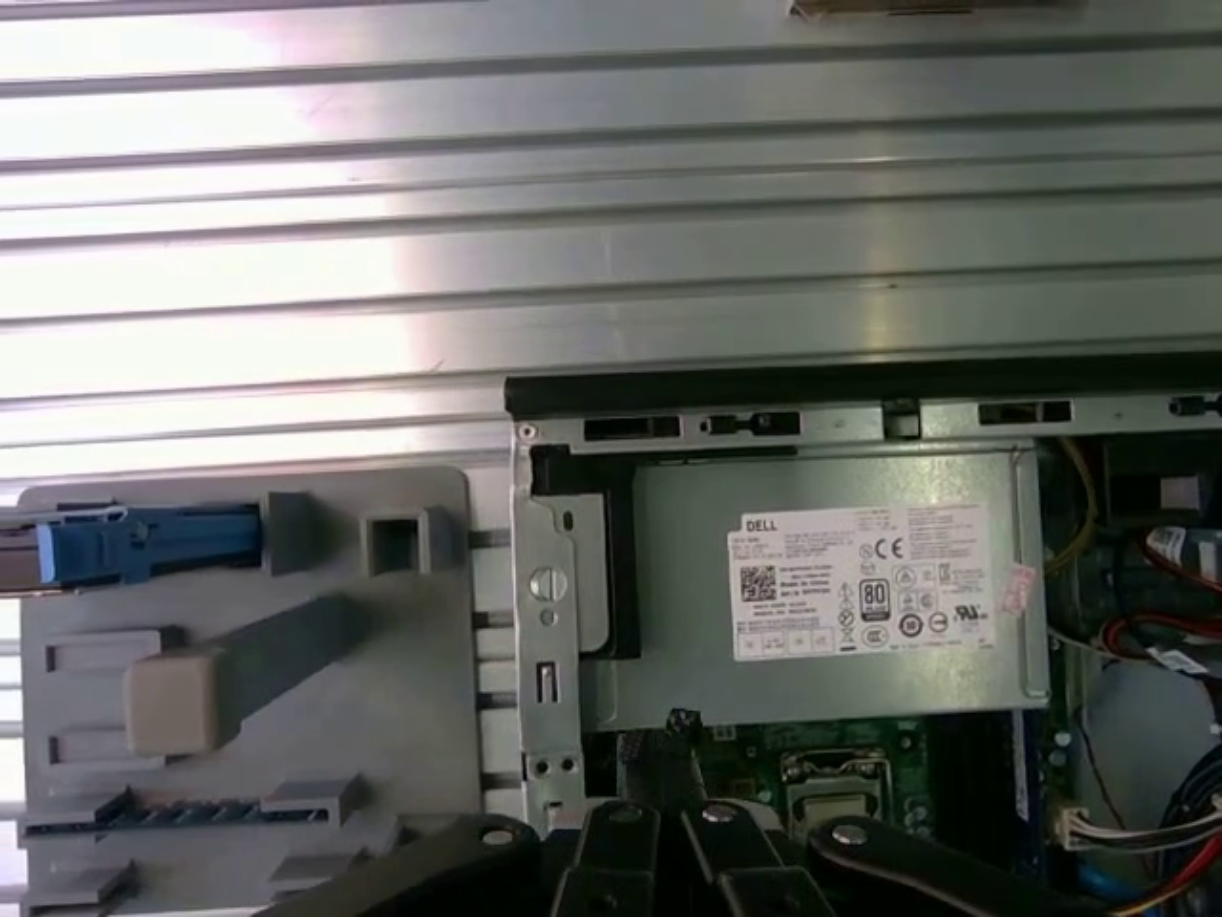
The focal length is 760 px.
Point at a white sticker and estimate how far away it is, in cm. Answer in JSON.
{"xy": [888, 577], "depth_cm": 21.9}
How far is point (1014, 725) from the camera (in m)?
0.339
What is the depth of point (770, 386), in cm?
20.8
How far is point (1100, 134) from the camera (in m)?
0.385
